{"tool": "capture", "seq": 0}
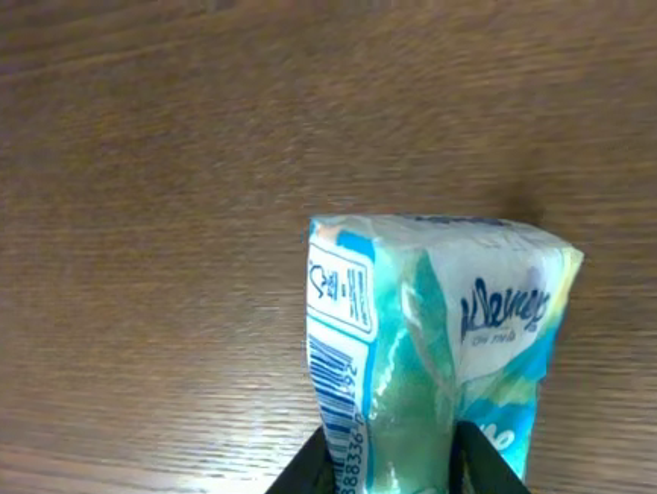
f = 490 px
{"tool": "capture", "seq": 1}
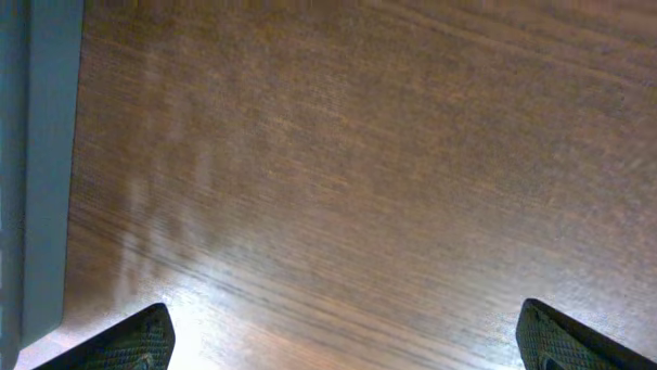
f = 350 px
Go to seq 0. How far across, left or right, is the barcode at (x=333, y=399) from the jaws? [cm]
left by 1.0 cm
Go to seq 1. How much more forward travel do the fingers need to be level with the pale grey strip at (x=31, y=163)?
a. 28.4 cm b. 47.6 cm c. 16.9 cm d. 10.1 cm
d. 10.1 cm
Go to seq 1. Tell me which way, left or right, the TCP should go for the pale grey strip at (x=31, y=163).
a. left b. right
a. left
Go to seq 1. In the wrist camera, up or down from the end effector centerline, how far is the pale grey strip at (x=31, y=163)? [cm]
up by 0.7 cm
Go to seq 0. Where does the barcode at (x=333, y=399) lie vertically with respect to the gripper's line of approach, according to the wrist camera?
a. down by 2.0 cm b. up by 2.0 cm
b. up by 2.0 cm
